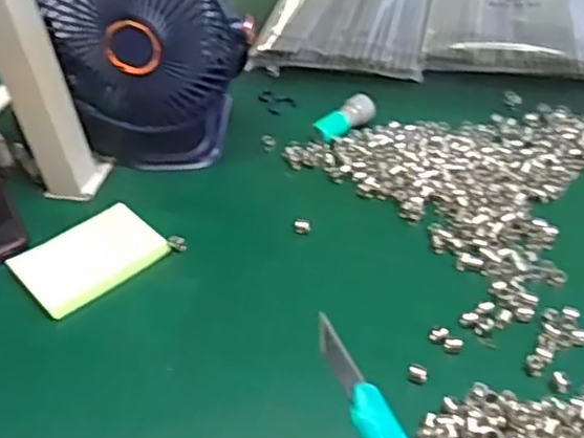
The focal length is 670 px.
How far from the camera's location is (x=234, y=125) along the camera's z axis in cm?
65.2

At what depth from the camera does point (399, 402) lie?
39.8 centimetres

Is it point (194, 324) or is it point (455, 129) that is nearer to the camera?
point (194, 324)

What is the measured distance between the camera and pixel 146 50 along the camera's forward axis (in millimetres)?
517

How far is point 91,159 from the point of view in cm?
59.0

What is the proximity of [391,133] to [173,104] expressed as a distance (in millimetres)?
193

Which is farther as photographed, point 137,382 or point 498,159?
point 498,159

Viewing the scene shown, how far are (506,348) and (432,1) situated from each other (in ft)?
1.647

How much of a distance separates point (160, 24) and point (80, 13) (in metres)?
0.059

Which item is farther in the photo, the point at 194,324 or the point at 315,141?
the point at 315,141

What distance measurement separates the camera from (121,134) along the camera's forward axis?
0.626 metres

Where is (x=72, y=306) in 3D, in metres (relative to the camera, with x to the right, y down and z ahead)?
(-0.154, 0.062, 0.483)

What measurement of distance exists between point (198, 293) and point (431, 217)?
7.39 inches

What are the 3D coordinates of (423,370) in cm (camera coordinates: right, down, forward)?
(8.1, 9.3, 40.5)

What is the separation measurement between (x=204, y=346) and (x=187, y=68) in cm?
22.7

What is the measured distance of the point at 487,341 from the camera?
0.427 meters

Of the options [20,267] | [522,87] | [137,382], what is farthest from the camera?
[522,87]

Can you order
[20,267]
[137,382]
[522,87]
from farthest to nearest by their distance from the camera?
[522,87] > [20,267] > [137,382]

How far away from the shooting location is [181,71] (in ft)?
1.820

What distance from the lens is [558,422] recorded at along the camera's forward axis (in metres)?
0.358

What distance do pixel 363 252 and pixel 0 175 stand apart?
1.050 feet

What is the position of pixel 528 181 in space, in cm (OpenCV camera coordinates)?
(19.4, -3.0, 54.1)

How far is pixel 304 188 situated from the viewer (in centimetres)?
57.4
